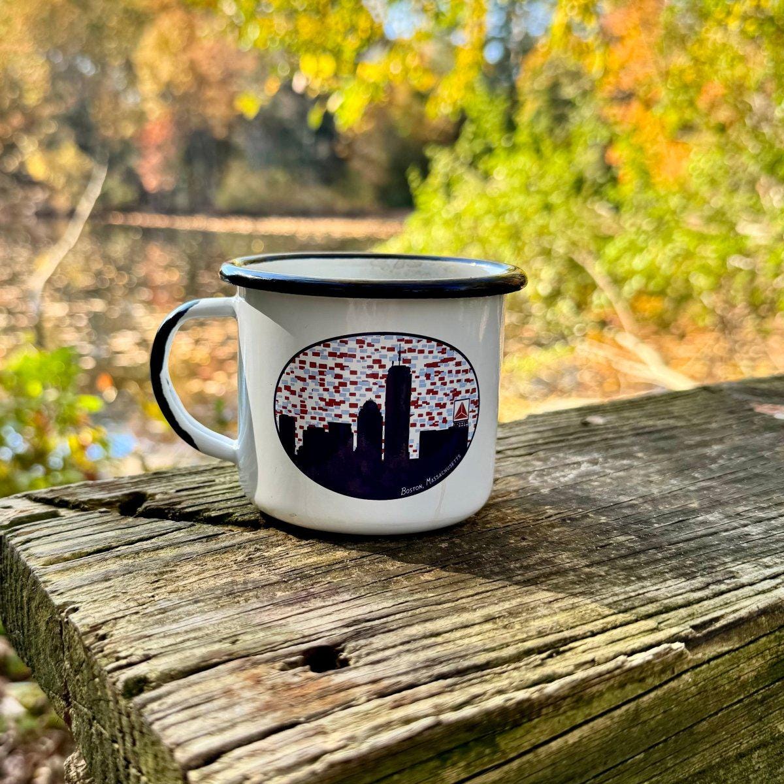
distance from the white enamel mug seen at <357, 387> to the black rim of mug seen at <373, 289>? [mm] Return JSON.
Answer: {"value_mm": 28}
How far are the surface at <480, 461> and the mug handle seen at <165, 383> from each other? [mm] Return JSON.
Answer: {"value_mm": 100}
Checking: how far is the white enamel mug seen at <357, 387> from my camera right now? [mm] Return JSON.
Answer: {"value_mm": 320}
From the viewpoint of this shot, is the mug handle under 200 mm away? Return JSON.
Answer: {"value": false}
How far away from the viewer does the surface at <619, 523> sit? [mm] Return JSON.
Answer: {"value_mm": 349}
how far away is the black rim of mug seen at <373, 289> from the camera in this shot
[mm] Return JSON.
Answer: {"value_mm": 314}
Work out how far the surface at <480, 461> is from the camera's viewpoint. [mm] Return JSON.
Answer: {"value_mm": 342}
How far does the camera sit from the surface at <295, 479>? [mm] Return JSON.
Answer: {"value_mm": 330}
